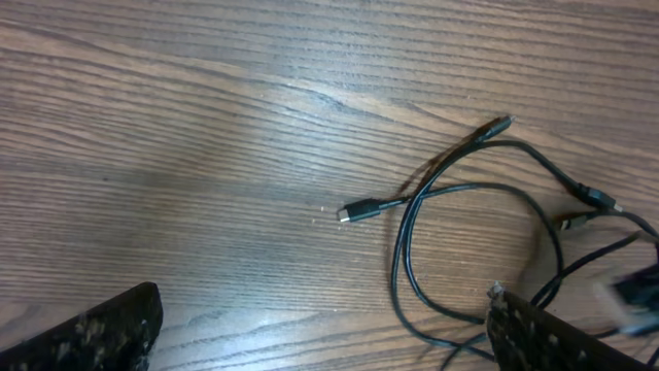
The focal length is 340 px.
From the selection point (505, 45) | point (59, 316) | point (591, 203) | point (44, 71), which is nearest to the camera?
point (44, 71)

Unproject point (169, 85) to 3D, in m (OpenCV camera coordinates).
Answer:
(-0.101, -0.063, 0.208)

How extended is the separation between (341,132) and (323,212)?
59 mm

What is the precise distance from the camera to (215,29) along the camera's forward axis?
0.687ft

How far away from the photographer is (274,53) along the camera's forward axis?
0.719 feet

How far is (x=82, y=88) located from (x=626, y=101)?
0.419m

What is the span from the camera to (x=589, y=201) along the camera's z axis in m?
0.297

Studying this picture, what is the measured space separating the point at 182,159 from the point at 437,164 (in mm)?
183

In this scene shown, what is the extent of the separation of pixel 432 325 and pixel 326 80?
0.215 m

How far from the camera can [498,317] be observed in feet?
0.300

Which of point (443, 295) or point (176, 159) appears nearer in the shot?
point (176, 159)

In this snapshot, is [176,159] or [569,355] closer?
[569,355]

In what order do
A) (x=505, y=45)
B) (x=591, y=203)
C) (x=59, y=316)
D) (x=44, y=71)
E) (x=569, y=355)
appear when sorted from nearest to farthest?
(x=569, y=355)
(x=44, y=71)
(x=59, y=316)
(x=505, y=45)
(x=591, y=203)

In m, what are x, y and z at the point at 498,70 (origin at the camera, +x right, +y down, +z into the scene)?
(0.131, -0.090, 0.258)

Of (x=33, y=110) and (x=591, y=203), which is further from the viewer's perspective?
(x=591, y=203)

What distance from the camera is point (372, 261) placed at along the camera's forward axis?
0.259 m

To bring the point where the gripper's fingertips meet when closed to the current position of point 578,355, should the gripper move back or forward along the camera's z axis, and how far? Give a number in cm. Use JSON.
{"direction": "back", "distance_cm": 3.1}

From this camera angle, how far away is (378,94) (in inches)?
9.43

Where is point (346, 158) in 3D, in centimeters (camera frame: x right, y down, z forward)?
(1.1, -2.0, 24.1)

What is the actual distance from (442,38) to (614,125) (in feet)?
0.602

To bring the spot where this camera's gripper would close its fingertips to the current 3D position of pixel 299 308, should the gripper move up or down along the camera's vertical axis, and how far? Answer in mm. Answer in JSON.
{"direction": "down", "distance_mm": 58}

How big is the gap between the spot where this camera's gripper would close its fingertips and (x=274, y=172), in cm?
14.8

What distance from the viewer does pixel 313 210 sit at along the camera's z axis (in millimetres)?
242

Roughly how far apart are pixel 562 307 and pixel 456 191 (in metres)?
0.168

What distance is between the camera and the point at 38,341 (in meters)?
0.061

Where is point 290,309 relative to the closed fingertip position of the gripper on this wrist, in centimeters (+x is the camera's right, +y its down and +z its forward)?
(-2.9, 5.9, 15.4)

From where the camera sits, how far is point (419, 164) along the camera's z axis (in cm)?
25.5
